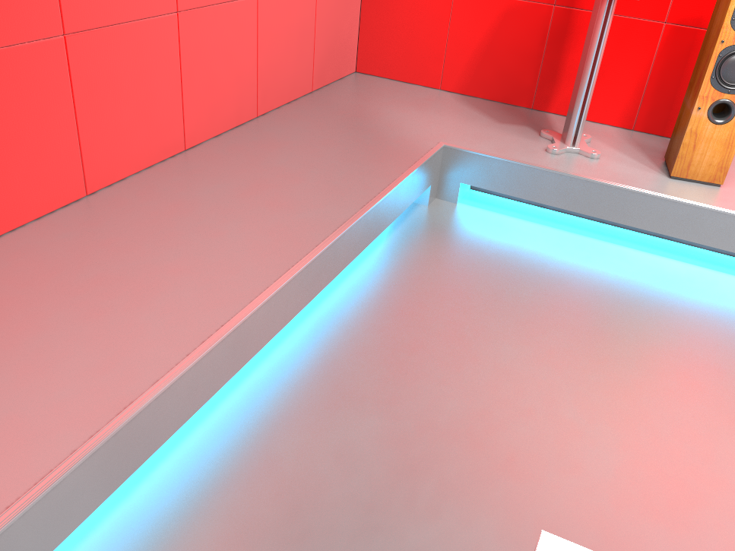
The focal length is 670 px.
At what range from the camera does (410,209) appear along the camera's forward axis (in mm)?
2884

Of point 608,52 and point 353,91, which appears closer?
point 608,52

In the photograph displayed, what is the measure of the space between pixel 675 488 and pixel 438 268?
43.4 inches

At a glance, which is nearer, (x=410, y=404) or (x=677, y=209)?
(x=410, y=404)

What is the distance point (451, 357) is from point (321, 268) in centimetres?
47

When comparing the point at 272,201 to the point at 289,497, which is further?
the point at 272,201

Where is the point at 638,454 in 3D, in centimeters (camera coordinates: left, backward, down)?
(-70, -174, 46)

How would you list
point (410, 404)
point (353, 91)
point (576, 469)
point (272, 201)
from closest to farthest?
1. point (576, 469)
2. point (410, 404)
3. point (272, 201)
4. point (353, 91)

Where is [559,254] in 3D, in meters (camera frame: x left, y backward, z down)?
(-0.75, -2.65, -0.08)

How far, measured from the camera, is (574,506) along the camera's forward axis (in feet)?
5.17

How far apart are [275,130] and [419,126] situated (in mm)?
659

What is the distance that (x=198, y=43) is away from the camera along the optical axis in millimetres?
2459

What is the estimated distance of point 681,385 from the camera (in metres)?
2.00

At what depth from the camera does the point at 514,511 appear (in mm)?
1551

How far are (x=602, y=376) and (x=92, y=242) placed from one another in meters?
1.54

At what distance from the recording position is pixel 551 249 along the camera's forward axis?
2.68 meters

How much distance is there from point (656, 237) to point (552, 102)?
0.93 metres

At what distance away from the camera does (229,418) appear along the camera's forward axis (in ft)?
5.66

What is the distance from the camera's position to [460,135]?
3.00 m

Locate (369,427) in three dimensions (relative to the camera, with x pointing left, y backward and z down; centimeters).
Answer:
(0, -174, 39)

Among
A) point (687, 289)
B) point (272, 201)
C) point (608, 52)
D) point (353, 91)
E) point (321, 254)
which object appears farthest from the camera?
point (353, 91)

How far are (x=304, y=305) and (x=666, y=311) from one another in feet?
4.21

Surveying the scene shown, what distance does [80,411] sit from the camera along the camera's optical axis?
53.4 inches
